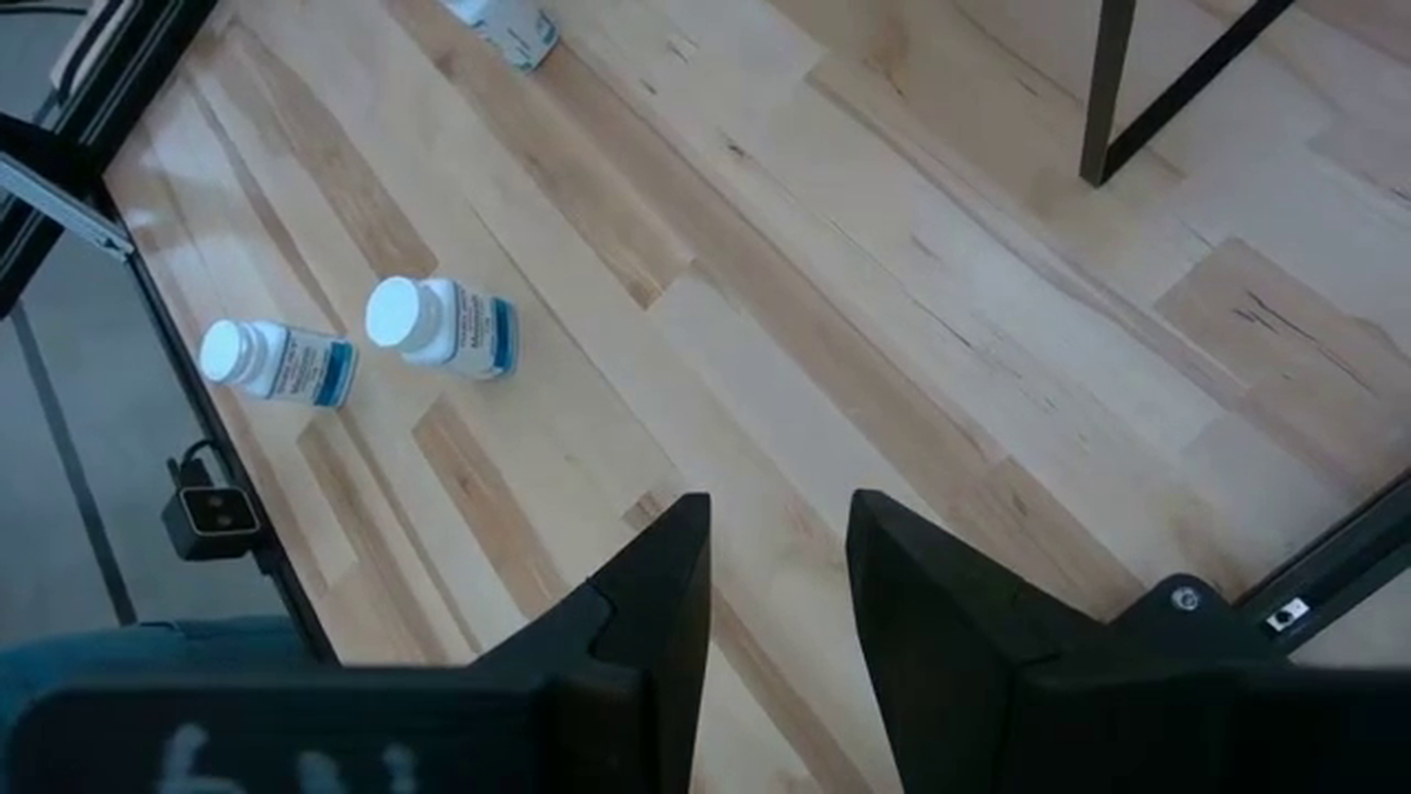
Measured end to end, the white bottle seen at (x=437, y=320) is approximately 3.5 in.
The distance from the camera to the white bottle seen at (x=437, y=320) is 15.4 in.
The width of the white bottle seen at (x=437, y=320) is 1.9 in.
